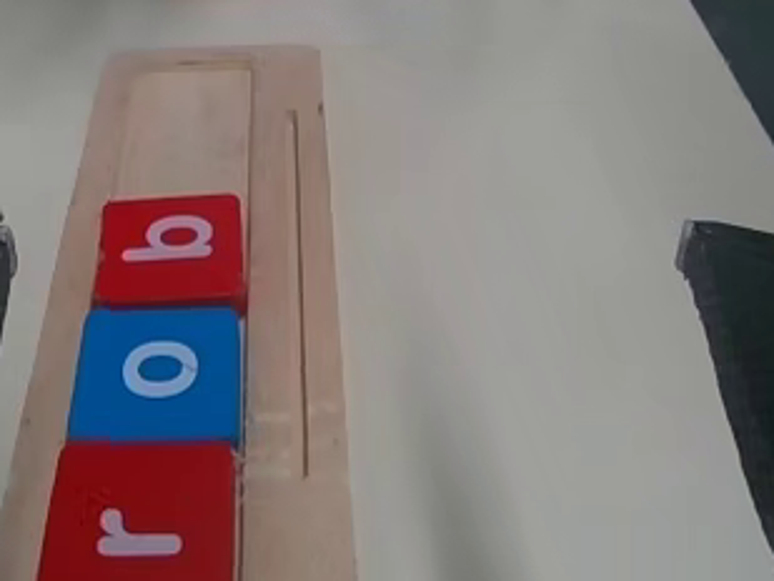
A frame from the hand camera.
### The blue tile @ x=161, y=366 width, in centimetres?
I'd put it at 3.1 centimetres.

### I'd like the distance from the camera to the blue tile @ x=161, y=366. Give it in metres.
It's 0.186 metres away.

